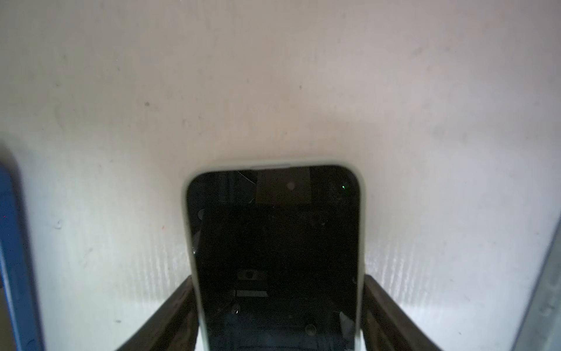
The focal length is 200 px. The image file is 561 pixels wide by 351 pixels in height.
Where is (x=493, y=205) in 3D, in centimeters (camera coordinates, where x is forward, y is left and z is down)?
(8.6, -9.4, 1.2)

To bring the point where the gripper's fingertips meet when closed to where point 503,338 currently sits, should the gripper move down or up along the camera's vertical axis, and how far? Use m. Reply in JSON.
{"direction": "down", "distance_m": 0.028}

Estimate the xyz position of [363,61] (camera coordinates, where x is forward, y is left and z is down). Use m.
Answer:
(0.075, -0.032, -0.041)

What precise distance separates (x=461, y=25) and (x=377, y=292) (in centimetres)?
10.1

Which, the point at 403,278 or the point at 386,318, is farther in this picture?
the point at 403,278

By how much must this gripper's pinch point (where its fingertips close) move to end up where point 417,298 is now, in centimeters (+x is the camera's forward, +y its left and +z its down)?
(0.1, -6.7, 0.6)

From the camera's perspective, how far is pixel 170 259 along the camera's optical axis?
0.304 feet

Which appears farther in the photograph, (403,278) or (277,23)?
(403,278)

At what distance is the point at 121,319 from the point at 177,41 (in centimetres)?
12.6

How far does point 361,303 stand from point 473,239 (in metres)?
0.059

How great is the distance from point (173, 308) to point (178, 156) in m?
0.055

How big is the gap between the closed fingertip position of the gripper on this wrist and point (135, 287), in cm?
7.1

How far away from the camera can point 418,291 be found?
9.5 centimetres

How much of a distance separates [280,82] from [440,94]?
0.208 ft

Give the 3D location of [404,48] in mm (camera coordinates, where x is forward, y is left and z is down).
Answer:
(74, -48, -45)

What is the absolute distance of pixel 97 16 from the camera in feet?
0.240

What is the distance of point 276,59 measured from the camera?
0.076 meters

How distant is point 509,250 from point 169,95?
164mm

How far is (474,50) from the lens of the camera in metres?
0.074

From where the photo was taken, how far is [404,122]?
80 millimetres

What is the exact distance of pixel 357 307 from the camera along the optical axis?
83 mm

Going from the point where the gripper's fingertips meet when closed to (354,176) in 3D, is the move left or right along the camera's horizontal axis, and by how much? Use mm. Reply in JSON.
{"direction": "right", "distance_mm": 32}

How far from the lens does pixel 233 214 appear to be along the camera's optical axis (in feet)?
0.261

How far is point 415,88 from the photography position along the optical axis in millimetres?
77
